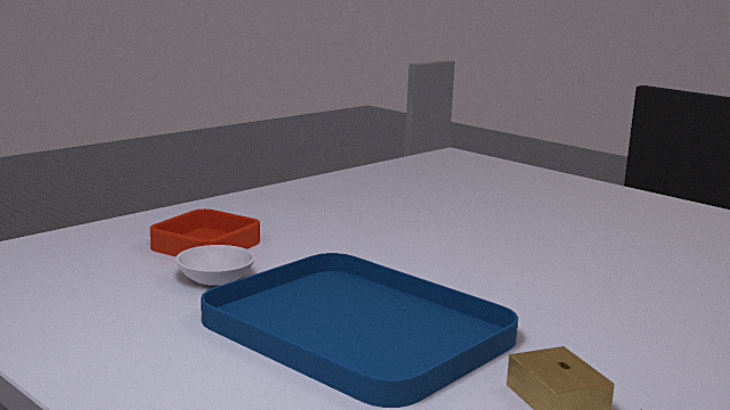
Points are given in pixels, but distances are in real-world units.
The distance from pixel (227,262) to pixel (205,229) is 13.2 centimetres.
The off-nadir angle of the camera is 74 deg.
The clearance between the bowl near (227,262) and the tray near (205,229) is 0.7 centimetres.
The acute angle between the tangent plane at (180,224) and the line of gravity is 1 deg.
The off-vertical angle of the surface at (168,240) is 1 deg.
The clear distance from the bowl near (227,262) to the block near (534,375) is 29.6 centimetres.
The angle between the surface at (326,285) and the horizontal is 0 deg.
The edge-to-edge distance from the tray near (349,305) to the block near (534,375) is 3.3 centimetres.
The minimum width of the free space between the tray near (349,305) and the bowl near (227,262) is 2.1 centimetres.
